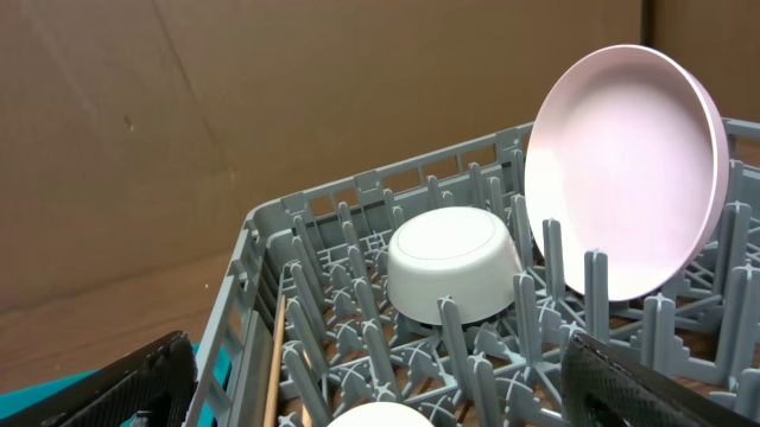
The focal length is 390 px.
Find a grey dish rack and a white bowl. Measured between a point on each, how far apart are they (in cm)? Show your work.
Grey dish rack: at (310, 259), depth ≈ 46.2 cm
White bowl: at (453, 253), depth ≈ 28.5 cm
Difference in the image plane ≈ 13.8 cm
Depth difference = 46.2 - 28.5 = 17.7 cm
Distance = √(difference in the image plane² + depth difference²) = √(13.8² + 17.7²) = 22.4 cm
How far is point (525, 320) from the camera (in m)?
0.263
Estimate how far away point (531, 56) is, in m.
0.557
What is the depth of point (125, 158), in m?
0.554
